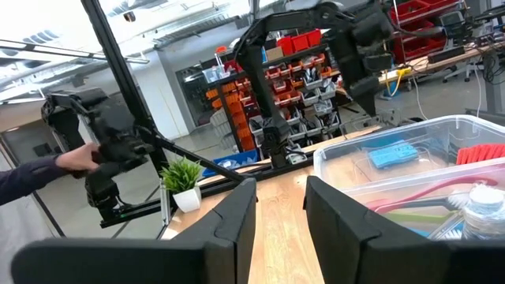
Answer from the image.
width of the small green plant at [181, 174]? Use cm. It's about 11.0 cm across.
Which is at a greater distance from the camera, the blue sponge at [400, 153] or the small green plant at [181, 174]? Probably the small green plant.
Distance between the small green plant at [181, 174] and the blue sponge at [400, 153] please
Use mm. Roughly 551 mm in a straight line.
